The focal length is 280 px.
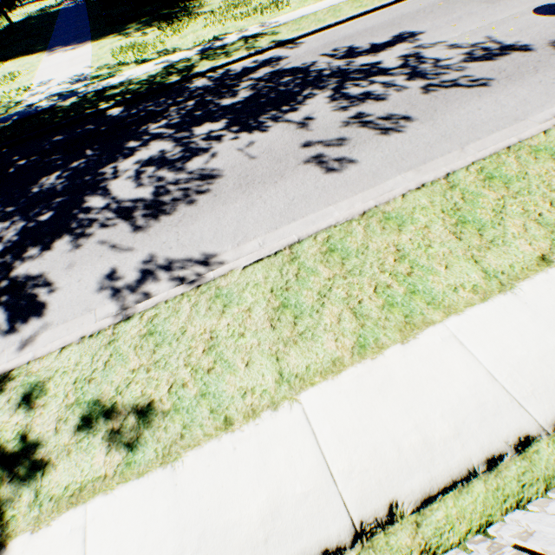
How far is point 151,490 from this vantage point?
2611 mm

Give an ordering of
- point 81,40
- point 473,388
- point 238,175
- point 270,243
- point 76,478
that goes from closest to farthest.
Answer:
point 473,388 < point 76,478 < point 270,243 < point 238,175 < point 81,40

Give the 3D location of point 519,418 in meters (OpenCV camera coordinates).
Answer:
(2.11, 1.23, 2.42)

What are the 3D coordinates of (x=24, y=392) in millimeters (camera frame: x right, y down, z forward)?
(-3154, 1434, 3463)

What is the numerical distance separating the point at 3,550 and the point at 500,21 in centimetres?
1390

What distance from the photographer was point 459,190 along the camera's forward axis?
13.5 feet

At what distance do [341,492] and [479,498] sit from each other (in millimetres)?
1064

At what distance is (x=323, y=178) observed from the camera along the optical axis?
5059mm

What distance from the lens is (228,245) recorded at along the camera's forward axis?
4.49m

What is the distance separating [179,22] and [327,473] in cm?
2161

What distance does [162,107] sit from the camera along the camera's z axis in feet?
28.0

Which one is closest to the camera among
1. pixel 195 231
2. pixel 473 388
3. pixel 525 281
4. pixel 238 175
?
pixel 473 388

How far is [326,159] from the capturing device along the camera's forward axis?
536cm

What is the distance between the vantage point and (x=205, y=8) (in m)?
16.7

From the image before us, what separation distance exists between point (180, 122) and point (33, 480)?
7915 mm

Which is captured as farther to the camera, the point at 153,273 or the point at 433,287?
the point at 153,273

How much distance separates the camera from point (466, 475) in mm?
2270

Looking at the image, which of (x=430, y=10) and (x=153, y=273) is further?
(x=430, y=10)

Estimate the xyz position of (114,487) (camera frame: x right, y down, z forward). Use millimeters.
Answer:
(-1577, 2029, 2678)

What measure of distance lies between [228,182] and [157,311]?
298 centimetres

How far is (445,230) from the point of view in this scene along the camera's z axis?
3.74m

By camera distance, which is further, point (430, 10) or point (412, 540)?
point (430, 10)

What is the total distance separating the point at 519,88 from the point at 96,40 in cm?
2241
